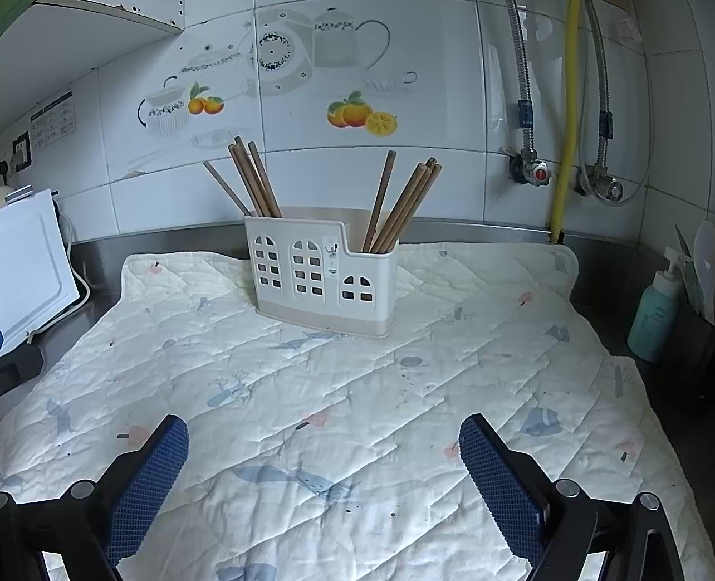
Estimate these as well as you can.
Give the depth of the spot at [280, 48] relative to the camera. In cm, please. 41.1 cm.
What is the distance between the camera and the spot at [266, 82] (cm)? 43.6 cm.
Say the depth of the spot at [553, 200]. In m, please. 0.472 m.
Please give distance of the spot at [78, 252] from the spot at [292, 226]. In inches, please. 21.6 in.
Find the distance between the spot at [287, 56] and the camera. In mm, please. 417 mm.
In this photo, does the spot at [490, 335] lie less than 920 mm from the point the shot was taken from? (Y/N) Y.
